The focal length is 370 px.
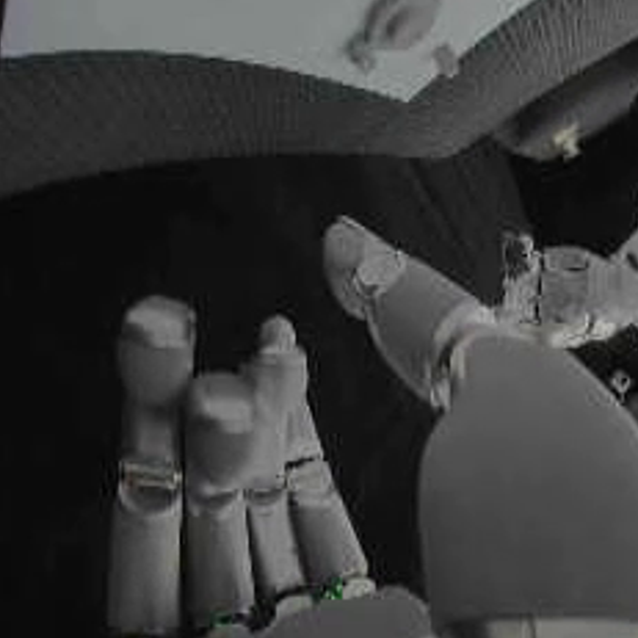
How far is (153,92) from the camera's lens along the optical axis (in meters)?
0.211

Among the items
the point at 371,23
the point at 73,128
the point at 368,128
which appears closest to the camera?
the point at 73,128

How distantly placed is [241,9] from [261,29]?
0.93 inches

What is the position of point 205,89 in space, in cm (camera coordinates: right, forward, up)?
(-8.0, 23.8, 12.7)

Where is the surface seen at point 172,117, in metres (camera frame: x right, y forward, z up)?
(-0.105, 0.243, 0.114)

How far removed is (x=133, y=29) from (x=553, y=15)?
441 mm

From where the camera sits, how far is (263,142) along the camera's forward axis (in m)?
0.350

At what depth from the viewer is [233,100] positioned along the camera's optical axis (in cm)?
26.6

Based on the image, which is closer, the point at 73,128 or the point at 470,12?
the point at 73,128

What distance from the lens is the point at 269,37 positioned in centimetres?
22.0

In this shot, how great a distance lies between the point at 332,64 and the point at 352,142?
0.184 meters

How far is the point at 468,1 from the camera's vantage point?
0.267 meters

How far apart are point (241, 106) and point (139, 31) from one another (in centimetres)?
12.2

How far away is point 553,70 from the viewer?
0.517 meters

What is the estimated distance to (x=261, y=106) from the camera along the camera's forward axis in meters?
0.293

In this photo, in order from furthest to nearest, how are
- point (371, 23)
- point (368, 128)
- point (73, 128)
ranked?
point (368, 128)
point (371, 23)
point (73, 128)

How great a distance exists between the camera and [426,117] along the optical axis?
0.506 m

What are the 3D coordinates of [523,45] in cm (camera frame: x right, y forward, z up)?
(25.1, 39.2, 29.5)

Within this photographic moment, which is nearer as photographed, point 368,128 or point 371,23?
point 371,23

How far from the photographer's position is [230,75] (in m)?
0.240

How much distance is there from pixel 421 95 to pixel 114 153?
0.351 m

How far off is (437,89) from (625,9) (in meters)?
0.318
